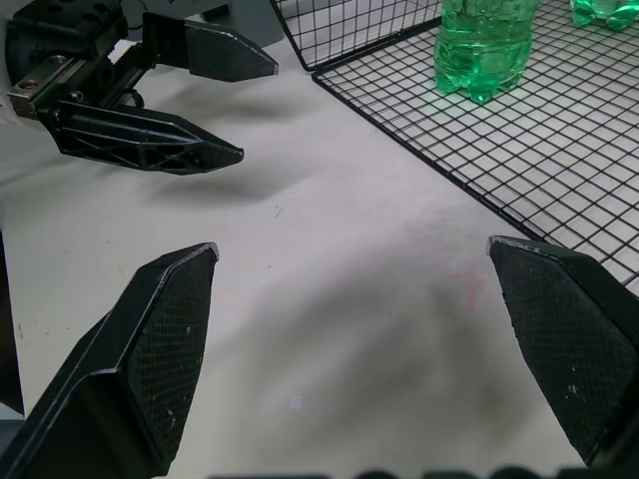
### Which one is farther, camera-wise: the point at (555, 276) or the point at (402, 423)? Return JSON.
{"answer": "point at (402, 423)"}

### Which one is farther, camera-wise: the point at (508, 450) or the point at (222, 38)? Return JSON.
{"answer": "point at (222, 38)"}

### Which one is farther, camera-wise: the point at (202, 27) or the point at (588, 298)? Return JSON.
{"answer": "point at (202, 27)"}

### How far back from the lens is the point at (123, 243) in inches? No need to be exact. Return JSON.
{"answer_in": 8}

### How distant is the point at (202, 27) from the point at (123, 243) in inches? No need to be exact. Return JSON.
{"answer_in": 5}

